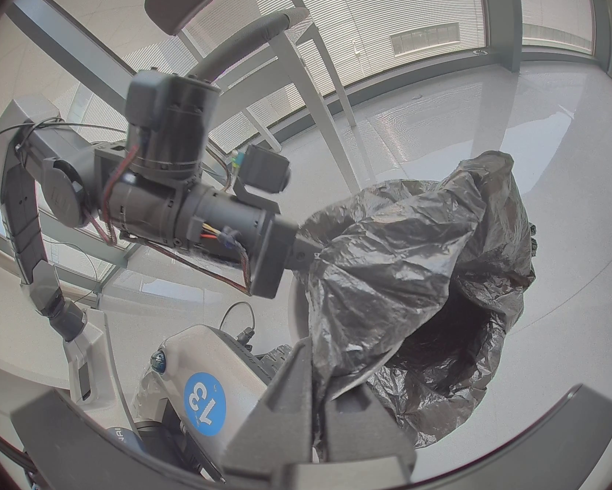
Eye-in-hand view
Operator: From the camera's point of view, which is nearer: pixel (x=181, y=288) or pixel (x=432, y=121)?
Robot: pixel (x=432, y=121)
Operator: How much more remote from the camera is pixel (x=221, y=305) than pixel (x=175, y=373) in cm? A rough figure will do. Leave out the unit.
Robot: 36
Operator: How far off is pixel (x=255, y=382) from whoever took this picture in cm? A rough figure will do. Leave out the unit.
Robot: 23
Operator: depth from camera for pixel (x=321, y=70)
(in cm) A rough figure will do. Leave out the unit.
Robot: 59
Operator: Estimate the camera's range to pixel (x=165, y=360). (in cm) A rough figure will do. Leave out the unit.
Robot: 27
